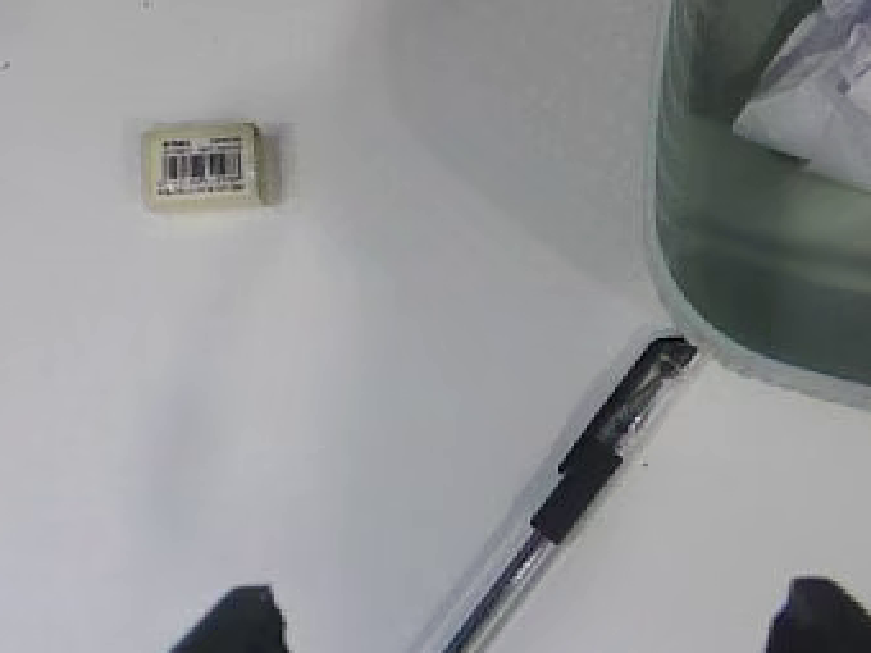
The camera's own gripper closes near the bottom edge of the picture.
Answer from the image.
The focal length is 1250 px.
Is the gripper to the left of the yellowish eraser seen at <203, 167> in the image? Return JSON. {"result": false}
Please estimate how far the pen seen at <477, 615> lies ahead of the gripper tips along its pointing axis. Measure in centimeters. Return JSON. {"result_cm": 19}
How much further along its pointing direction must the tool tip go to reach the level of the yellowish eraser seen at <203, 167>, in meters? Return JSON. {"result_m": 0.25}
